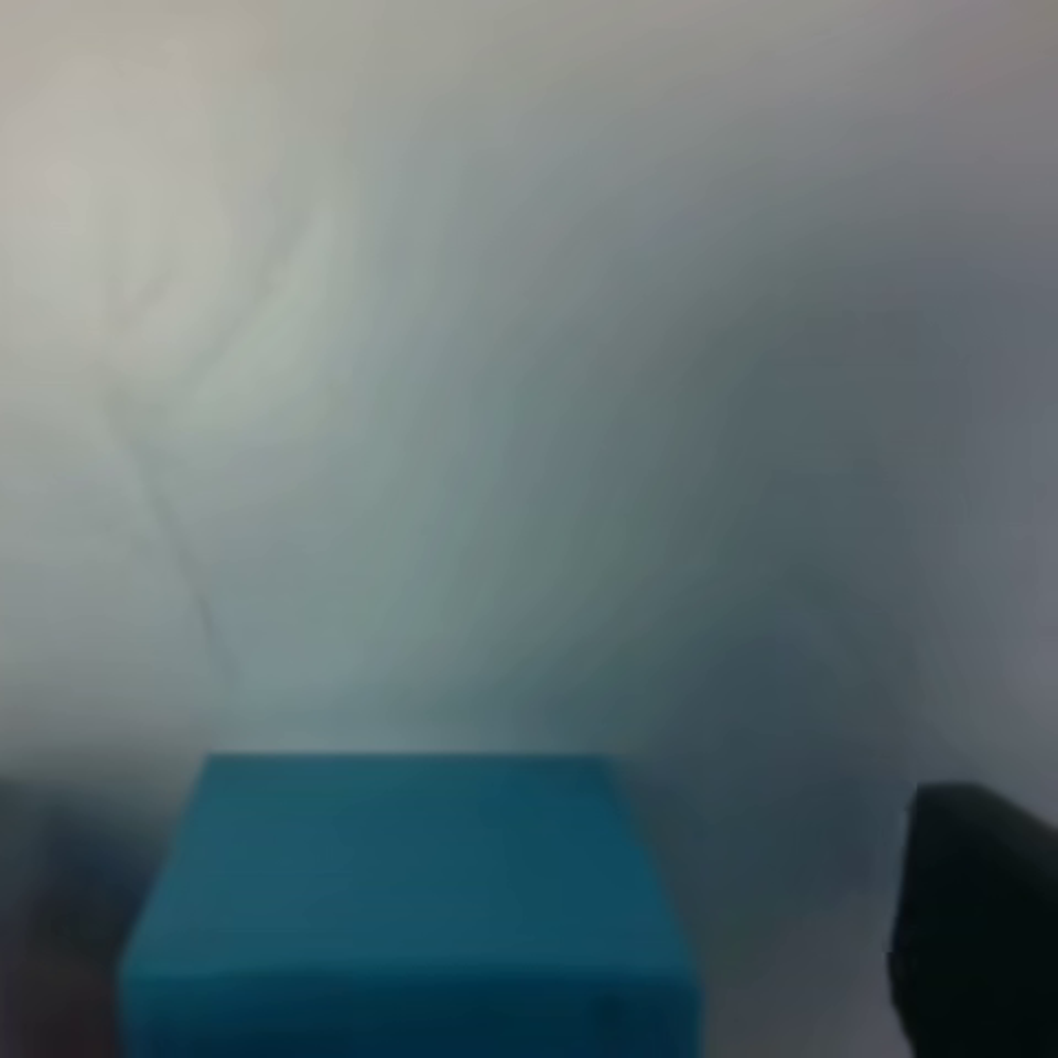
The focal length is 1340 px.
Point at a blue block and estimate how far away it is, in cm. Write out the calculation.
Location: (408, 902)
Edges: (146, 907), (668, 907)
Apparent span = 668 - 146 = 522 px
Actual span ≈ 4.0 cm
Depth = focal length · actual span / apparent span = 1340 · 4.0 / 522 = 10.3 cm
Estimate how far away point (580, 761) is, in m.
0.130
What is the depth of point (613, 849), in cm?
11.2
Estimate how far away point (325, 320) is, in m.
0.123
